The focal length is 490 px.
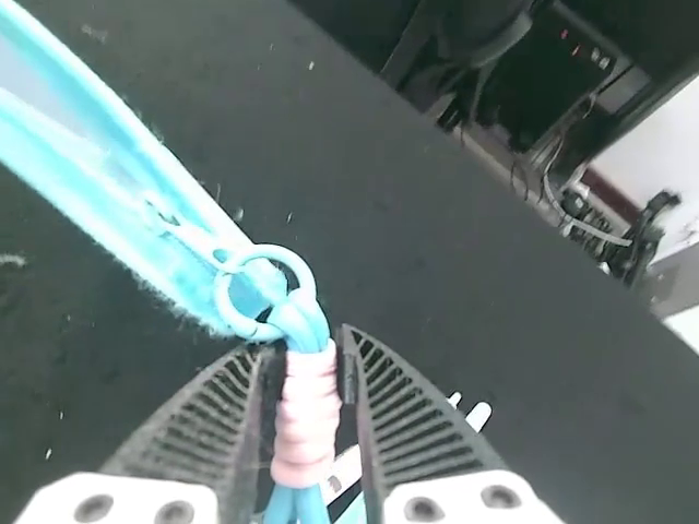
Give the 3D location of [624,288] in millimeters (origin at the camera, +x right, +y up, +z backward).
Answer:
(253, -30, -449)

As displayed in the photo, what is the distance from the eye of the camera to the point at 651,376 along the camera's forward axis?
414 millimetres

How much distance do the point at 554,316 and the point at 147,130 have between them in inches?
13.88

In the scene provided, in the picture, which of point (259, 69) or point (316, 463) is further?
point (259, 69)

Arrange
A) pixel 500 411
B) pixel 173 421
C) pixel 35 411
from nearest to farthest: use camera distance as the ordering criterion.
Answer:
pixel 173 421 < pixel 35 411 < pixel 500 411

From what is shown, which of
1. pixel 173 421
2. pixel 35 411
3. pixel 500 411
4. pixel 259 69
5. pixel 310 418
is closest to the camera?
pixel 173 421

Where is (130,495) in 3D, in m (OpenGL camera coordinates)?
(-0.031, -0.035, -0.073)

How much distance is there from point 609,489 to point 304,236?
28.7 cm

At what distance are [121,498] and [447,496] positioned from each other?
1.90 inches

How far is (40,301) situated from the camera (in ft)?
0.97

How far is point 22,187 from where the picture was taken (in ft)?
1.06

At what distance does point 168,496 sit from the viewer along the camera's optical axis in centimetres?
7.3

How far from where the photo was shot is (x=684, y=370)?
0.43 meters

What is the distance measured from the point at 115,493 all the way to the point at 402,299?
1.016ft

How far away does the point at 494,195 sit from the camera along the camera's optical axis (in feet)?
1.48

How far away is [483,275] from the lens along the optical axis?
0.41 metres

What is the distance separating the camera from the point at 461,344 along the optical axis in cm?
37.1

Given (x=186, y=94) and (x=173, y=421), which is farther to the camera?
(x=186, y=94)

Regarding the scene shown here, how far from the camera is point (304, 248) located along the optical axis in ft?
1.20

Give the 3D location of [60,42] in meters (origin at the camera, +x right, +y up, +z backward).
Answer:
(-0.218, 0.165, -0.383)

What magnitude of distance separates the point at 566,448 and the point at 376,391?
0.32 metres

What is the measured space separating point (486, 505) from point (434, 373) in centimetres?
28.5

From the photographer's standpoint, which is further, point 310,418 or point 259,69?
point 259,69
